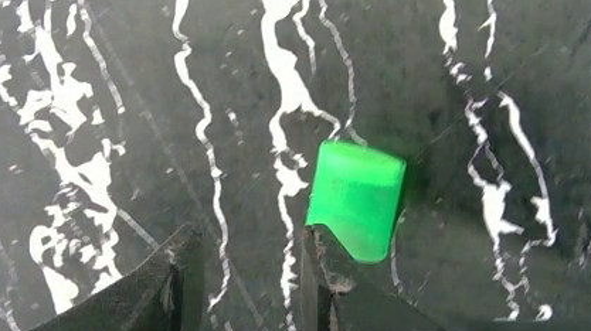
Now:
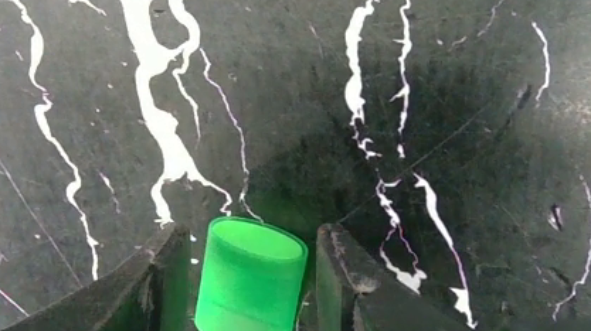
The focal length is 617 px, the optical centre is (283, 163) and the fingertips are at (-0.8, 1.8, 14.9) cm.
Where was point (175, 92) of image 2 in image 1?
[294, 33]
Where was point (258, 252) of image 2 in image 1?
[363, 165]
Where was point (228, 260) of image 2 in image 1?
[335, 179]
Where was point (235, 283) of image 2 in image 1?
[342, 193]
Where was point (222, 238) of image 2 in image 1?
[329, 160]
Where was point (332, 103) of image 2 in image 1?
[428, 35]
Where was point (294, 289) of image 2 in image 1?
[392, 199]
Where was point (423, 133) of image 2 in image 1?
[507, 56]
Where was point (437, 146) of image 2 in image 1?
[519, 66]
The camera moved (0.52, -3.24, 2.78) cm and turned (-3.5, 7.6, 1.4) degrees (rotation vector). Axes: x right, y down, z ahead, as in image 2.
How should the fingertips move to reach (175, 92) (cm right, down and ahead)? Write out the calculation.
Match in image 1: (294, 33)
Lens distortion: small
Corrected for the turn = (294, 33) rotated by (3.5, -7.6, -1.4) degrees = (208, -7)
Shift in y = -7 − 92 = -99 px
Pixels from centre = -7 − 163 = -170 px
Depth = (focal length × move down − pixels from centre × move ahead) ÷ shift = (617 × (-3.24) − (-170) × 2.78) ÷ (-99) = (-1999.08 − (-472.6)) ÷ (-99) = -1526.48 ÷ (-99) = 15.4 cm
Right of the camera = (x − centre x) × depth ÷ focal length = (175 − 283) × 15.4 ÷ 617 = -2.7 cm
Down from the camera = (y − centre y) × depth ÷ focal length = (92 − 163) × 15.4 ÷ 617 = -1.8 cm
Offset = (right, down, depth) − fingertips = (-2.7, -1.8, 15.4) − (-0.8, 1.8, 14.9) = (-1.9, -3.6, 0.5) cm
Between the fingers? no
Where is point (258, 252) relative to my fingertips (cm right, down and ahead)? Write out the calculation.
Match in image 1: (363, 165)
Lens distortion: small
Corrected for the turn = (363, 165) rotated by (3.5, -7.6, -1.4) degrees = (280, 126)
Shift in y = 126 − 252 = -126 px
Pixels from centre = 126 − 163 = -37 px
Depth = (focal length × move down − pixels from centre × move ahead) ÷ shift = (617 × (-3.24) − (-37) × 2.78) ÷ (-126) = (-1999.08 − (-102.86)) ÷ (-126) = -1896.22 ÷ (-126) = 15.0 cm
Right of the camera = (x − centre x) × depth ÷ focal length = (258 − 283) × 15.0 ÷ 617 = -0.6 cm
Down from the camera = (y − centre y) × depth ÷ focal length = (252 − 163) × 15.0 ÷ 617 = 2.2 cm
Offset = (right, down, depth) − fingertips = (-0.6, 2.2, 15.0) − (-0.8, 1.8, 14.9) = (0.2, 0.4, 0.1) cm
Between the fingers? yes
